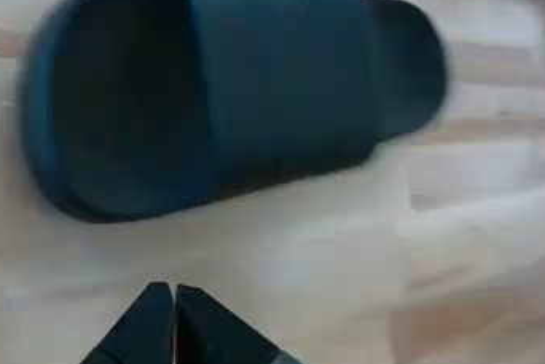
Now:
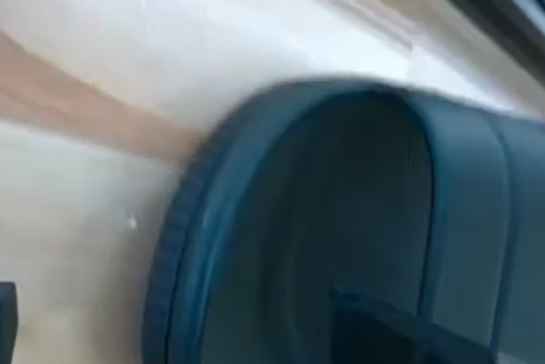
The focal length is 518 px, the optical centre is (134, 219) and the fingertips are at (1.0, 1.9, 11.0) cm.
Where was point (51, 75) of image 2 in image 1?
out of view
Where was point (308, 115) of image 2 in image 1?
[89, 2]
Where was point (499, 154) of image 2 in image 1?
out of view
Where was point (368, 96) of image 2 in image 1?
out of view
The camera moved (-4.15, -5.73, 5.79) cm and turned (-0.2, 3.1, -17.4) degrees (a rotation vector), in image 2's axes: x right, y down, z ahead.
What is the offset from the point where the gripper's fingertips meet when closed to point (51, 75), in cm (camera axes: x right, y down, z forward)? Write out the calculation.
In image 1: out of view, so can't triangulate
Depth by eye ≈ 11.0 cm
Right of the camera = (x - centre x) * depth / focal length = (51 - 134) * 11.0 / 518 = -1.8 cm
Down from the camera = (y - centre y) * depth / focal length = (75 - 219) * 11.0 / 518 = -3.1 cm
Offset = (right, down, depth) - fingertips = (-1.8, -3.1, 11.0) - (1.0, 1.9, 11.0) = (-2.8, -5.0, 0.0) cm
Between the fingers? no
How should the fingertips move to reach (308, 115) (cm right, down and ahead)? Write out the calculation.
In image 1: (89, 2)
Lens distortion: small
With the camera's turn undone = (89, 2) rotated by (0.2, -3.1, 17.4) degrees = (129, -8)
Parallax in x = 129 - 308 = -179 px
Pixels from centre = 129 - 134 = -5 px
Depth = (focal length * move right - pixels from centre * move ahead) / parallax = (518 * (-4.15) - (-5) * 5.79) / (-179) = (-2149.7 - (-28.95)) / (-179) = -2120.75 / (-179) = 11.8 cm
Right of the camera = (x - centre x) * depth / focal length = (308 - 134) * 11.8 / 518 = 4.0 cm
Down from the camera = (y - centre y) * depth / focal length = (115 - 219) * 11.8 / 518 = -2.4 cm
Offset = (right, down, depth) - fingertips = (4.0, -2.4, 11.8) - (1.0, 1.9, 11.0) = (3.0, -4.3, 0.8) cm
Between the fingers? no
